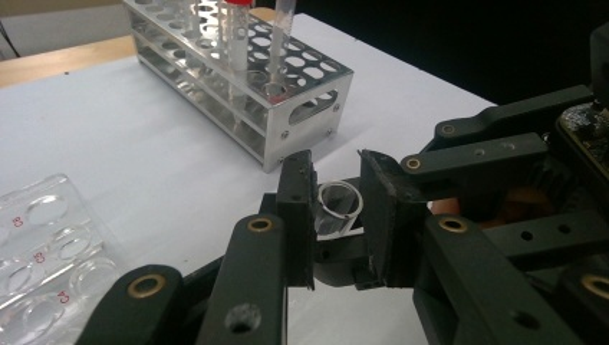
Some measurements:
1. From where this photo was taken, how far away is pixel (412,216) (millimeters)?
76mm.
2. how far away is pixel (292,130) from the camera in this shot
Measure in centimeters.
27.0cm.
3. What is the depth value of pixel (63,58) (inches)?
15.9in.
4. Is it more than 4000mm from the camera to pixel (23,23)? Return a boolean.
False
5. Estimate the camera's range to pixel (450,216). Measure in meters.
0.073m.
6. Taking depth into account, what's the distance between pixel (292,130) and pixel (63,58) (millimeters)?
349mm.
